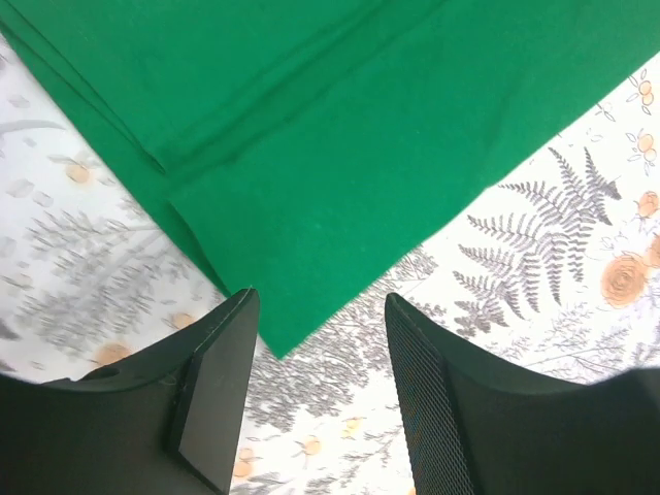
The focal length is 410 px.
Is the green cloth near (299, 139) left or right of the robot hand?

left

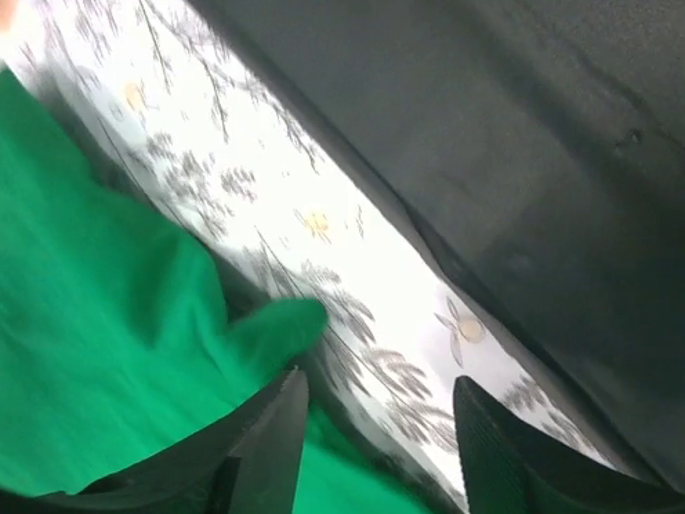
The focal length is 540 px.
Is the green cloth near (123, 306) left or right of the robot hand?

left

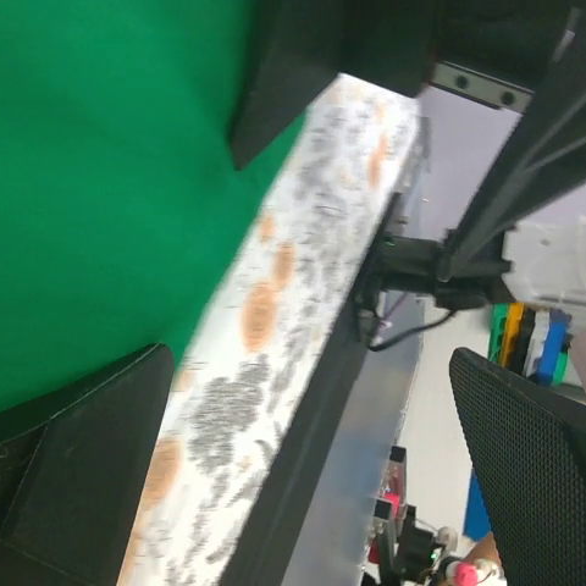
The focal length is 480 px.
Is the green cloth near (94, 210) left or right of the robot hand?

left

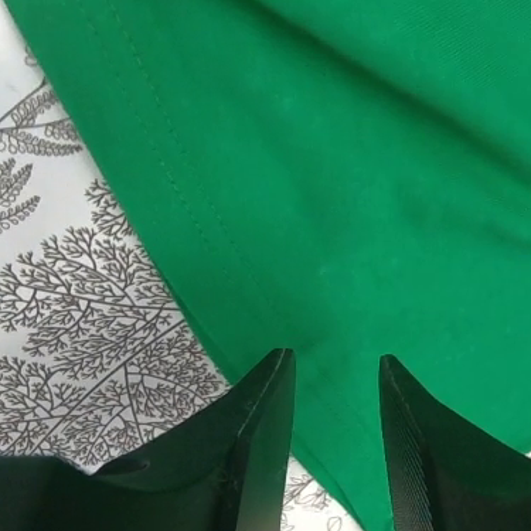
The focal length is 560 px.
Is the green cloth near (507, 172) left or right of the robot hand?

right

